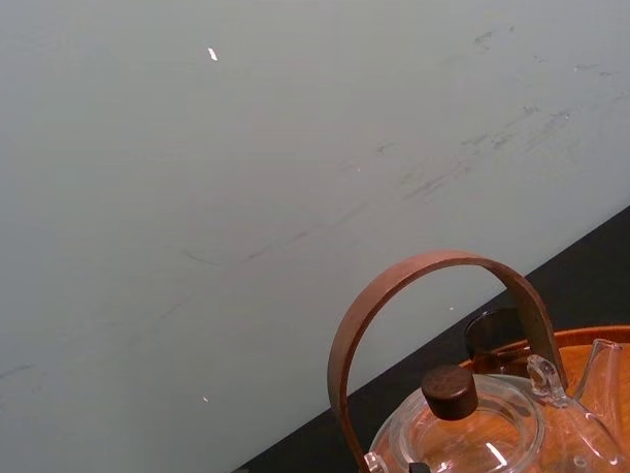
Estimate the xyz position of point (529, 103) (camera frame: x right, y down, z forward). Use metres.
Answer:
(0.236, -0.146, 0.444)

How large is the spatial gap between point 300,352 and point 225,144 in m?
0.208

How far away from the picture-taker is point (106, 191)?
33.3 centimetres

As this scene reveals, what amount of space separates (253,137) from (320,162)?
6.5cm

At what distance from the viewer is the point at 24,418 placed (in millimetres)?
332

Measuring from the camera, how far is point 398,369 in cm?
40.8

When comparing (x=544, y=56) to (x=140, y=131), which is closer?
(x=140, y=131)

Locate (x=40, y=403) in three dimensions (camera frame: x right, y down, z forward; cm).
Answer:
(-22.4, 13.6, 33.4)

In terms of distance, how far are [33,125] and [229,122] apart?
14.7cm

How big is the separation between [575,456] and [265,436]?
11.61 inches

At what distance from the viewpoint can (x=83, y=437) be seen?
1.130 feet

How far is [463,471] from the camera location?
6.67 inches

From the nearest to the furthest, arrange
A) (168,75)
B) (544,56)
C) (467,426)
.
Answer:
1. (467,426)
2. (168,75)
3. (544,56)

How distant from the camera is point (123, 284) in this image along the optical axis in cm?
34.5

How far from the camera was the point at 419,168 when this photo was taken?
415 millimetres

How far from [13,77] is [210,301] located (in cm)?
22.7

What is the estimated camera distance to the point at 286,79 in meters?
0.360

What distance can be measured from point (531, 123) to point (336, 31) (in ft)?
0.800

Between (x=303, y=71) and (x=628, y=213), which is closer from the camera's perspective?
(x=303, y=71)

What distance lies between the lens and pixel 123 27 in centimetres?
31.9

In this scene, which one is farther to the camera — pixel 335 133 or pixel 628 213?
pixel 628 213

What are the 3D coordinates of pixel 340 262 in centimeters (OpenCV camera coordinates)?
(2.5, 2.6, 40.1)

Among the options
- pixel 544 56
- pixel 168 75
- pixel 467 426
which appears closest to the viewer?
pixel 467 426
